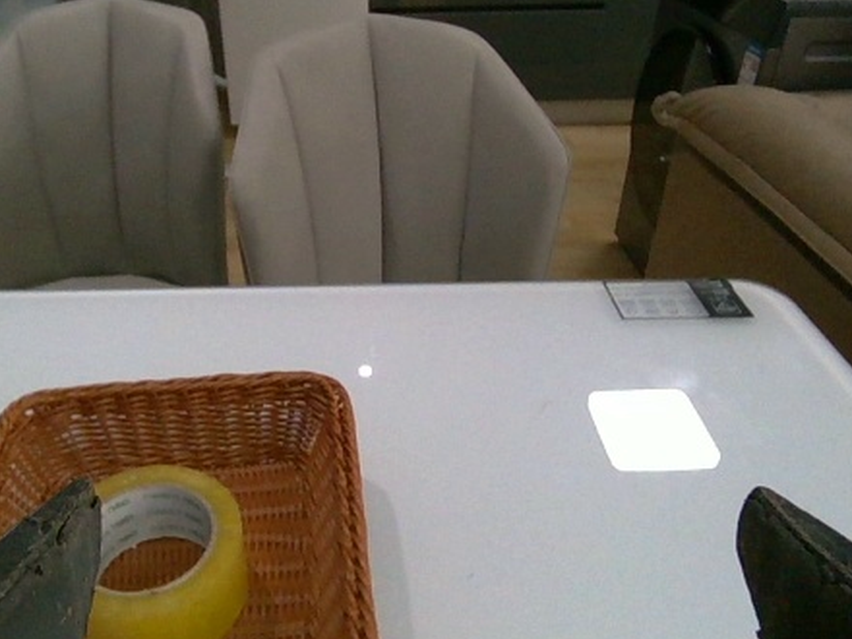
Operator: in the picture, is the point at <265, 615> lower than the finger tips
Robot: yes
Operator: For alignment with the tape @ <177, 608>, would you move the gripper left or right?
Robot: left
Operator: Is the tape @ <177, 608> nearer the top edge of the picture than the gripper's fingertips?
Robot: no
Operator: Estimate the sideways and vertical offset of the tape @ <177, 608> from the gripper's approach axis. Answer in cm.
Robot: 10.7 cm to the left; 27.2 cm down
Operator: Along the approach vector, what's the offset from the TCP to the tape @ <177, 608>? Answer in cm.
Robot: 21.4 cm
